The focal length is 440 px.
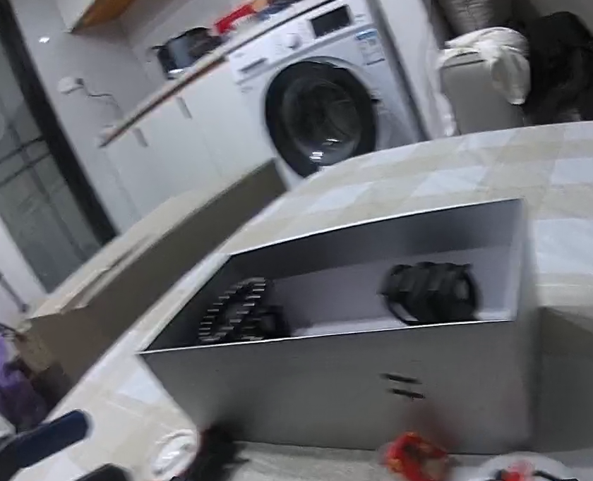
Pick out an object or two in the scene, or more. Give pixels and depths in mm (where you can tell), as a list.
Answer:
- box (366, 391): 150 mm
- red-and-clear small clip (414, 458)

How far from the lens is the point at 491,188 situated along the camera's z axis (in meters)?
0.375

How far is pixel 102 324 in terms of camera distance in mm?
499

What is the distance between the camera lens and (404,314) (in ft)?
0.672

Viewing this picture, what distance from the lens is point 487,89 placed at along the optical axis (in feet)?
3.210

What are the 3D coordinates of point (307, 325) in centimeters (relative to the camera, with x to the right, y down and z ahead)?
(0.7, 5.6, 28.5)

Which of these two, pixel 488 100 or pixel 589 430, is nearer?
pixel 589 430

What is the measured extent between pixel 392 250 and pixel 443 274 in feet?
0.145

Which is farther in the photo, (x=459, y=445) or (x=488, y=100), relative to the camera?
(x=488, y=100)

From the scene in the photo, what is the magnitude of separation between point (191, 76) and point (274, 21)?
514 millimetres

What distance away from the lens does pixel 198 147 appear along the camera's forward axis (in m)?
2.010

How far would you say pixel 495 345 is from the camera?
114 mm

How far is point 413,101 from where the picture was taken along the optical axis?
4.439ft

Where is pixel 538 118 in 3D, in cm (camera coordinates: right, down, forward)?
(56.8, -33.8, 93.8)

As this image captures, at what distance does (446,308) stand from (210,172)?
1965 millimetres

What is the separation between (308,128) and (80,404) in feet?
4.527

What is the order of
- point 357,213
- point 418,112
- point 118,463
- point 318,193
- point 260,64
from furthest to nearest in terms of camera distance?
point 260,64, point 418,112, point 318,193, point 357,213, point 118,463

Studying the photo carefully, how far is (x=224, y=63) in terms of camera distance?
168.8 cm
